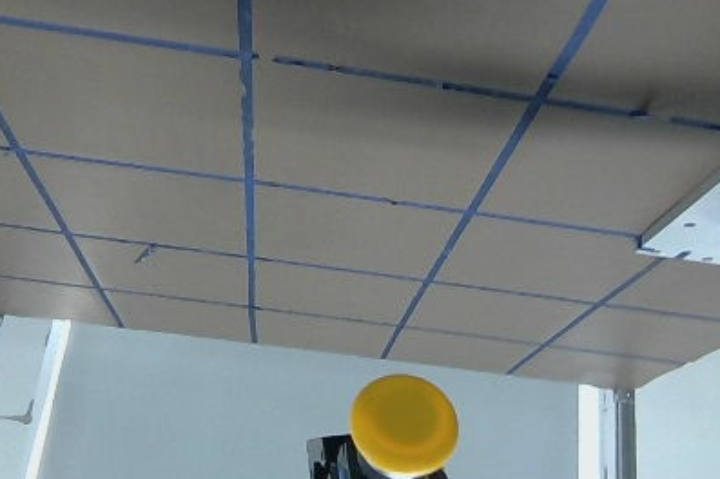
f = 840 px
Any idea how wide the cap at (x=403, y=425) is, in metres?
0.047
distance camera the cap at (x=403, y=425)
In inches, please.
14.4
